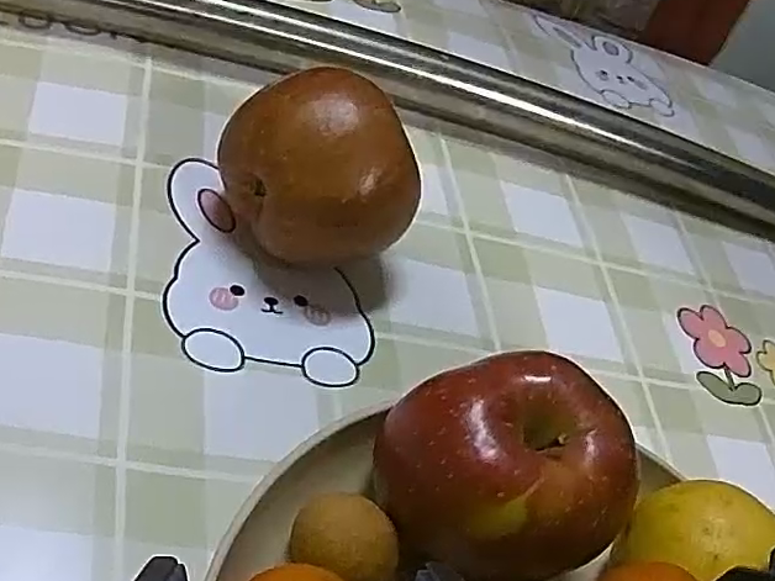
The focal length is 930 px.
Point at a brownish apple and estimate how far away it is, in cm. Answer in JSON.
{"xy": [321, 170], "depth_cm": 28.1}
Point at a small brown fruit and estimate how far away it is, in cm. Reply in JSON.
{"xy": [342, 547], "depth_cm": 22.4}
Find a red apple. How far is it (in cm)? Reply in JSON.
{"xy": [506, 466], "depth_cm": 21.7}
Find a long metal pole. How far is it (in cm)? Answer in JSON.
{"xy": [438, 90], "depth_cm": 39.1}
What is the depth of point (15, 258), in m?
0.280
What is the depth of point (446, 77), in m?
0.388
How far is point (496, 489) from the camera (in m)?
0.215
